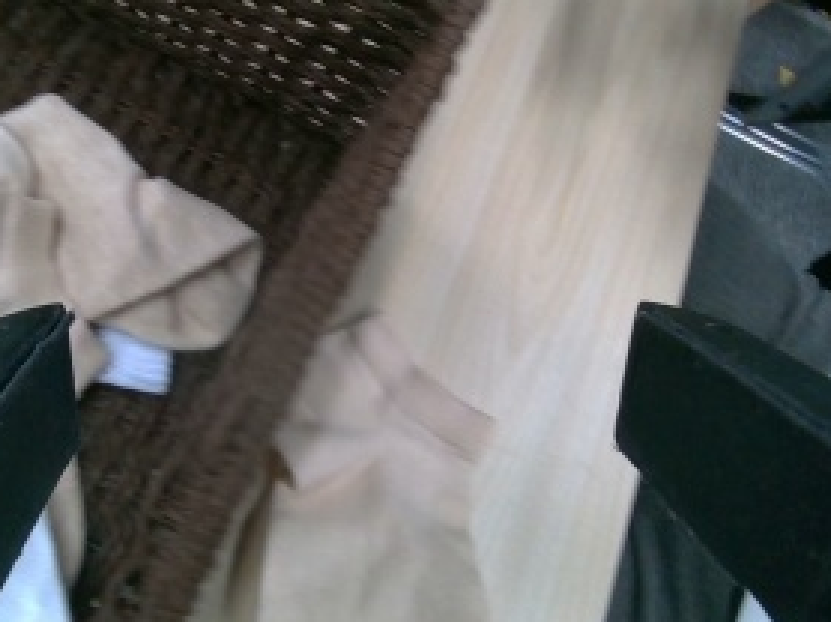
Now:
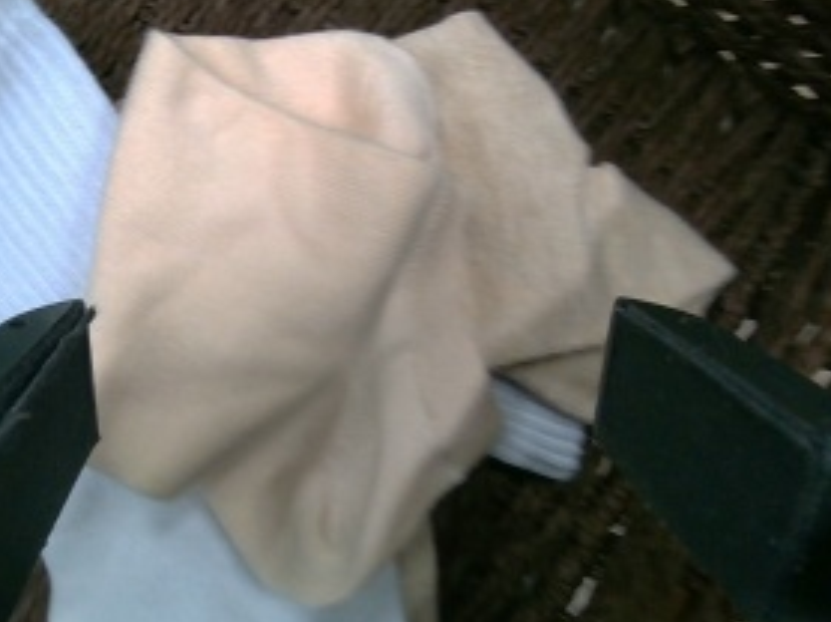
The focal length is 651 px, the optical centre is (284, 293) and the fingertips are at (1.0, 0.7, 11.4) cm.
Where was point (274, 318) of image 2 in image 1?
out of view
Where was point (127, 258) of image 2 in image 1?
out of view
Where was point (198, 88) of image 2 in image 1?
out of view
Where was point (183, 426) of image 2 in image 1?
out of view
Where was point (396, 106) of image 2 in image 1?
out of view
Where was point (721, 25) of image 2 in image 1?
[248, 86]
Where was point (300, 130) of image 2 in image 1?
out of view
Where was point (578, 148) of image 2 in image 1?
[131, 170]
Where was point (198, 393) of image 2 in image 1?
out of view
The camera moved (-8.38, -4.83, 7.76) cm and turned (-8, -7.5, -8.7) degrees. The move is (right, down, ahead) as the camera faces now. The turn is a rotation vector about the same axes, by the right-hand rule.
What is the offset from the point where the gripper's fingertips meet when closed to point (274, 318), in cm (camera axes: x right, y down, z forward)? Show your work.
In image 1: out of view, so can't triangulate
Estimated depth ≈ 12.1 cm
Right of the camera = (x − centre x) × depth / focal length = (274 − 284) × 12.1 / 651 = -0.2 cm
Down from the camera = (y − centre y) × depth / focal length = (318 − 293) × 12.1 / 651 = 0.5 cm
Offset = (right, down, depth) − fingertips = (-0.2, 0.5, 12.1) − (1.0, 0.7, 11.4) = (-1.2, -0.2, 0.7) cm
Would the fingertips close on that exact spot? maybe
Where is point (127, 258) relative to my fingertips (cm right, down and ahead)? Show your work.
In image 1: out of view, so can't triangulate
Estimated depth ≈ 12.1 cm
Right of the camera = (x − centre x) × depth / focal length = (127 − 284) × 12.1 / 651 = -2.9 cm
Down from the camera = (y − centre y) × depth / focal length = (258 − 293) × 12.1 / 651 = -0.7 cm
Offset = (right, down, depth) − fingertips = (-2.9, -0.7, 12.1) − (1.0, 0.7, 11.4) = (-3.9, -1.4, 0.7) cm
Would the fingertips close on that exact spot? maybe
